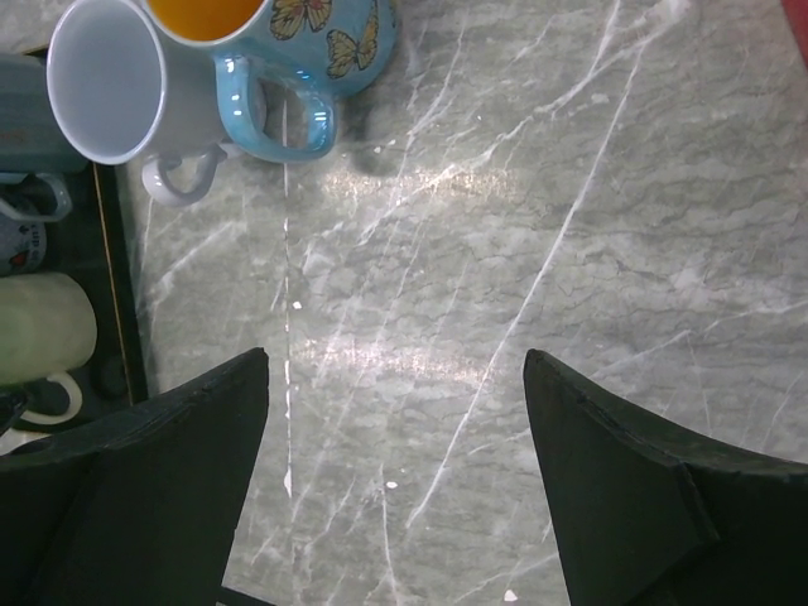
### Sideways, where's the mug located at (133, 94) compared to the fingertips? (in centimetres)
left: 16.6

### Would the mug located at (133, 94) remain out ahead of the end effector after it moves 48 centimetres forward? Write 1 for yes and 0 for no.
0

